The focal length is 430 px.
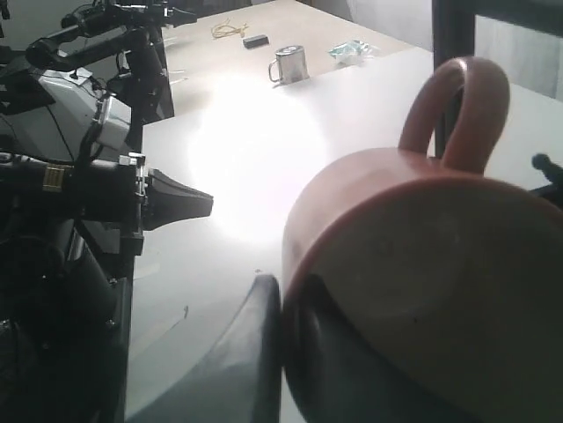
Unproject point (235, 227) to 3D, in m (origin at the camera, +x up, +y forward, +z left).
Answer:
(-0.050, 0.656, 0.068)

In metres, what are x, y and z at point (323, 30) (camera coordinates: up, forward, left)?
(0.646, 1.715, -0.169)

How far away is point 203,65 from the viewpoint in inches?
61.82

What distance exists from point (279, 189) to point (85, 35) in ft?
3.68

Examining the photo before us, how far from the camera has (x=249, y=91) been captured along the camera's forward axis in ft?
4.01

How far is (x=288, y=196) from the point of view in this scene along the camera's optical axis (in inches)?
27.78

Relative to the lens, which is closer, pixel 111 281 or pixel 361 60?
pixel 111 281

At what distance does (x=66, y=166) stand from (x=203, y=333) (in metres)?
0.23

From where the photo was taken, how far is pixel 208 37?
6.604ft

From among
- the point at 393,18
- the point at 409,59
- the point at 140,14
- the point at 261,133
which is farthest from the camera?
the point at 393,18

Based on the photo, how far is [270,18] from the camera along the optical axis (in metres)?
2.14

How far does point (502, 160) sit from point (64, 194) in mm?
617

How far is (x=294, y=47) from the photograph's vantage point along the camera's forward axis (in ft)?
4.14

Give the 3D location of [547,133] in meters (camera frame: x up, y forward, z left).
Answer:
(0.102, 0.729, -0.445)

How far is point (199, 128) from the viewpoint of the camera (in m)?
1.04

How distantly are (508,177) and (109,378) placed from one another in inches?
23.22

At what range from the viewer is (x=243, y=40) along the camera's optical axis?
1.82 meters

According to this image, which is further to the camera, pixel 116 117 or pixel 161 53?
pixel 161 53

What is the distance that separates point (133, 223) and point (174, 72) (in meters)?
1.25

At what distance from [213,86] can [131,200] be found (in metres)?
0.93

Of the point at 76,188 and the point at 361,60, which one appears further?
the point at 361,60

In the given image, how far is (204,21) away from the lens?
240.9 cm

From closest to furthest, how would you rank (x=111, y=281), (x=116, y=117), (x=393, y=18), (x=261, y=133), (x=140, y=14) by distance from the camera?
(x=116, y=117), (x=111, y=281), (x=261, y=133), (x=140, y=14), (x=393, y=18)
